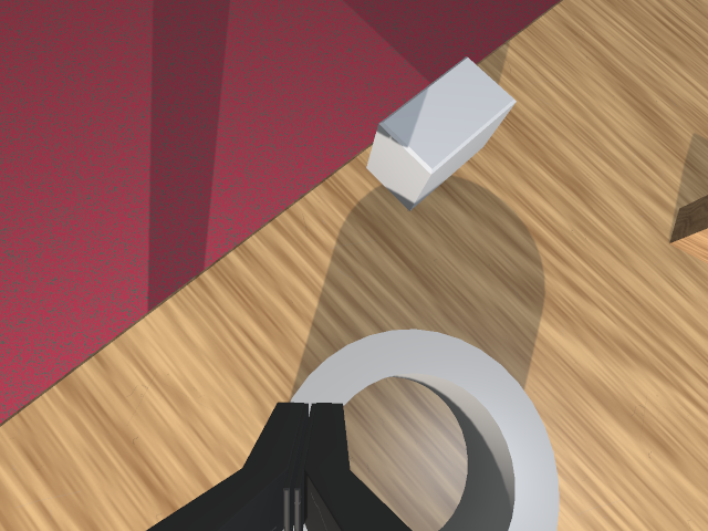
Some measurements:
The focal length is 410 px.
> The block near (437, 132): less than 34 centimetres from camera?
yep
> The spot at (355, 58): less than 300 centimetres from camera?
yep
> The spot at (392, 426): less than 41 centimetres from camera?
yep
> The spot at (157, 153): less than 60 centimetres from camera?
nope
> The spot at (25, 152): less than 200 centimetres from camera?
yep
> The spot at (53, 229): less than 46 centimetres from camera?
nope
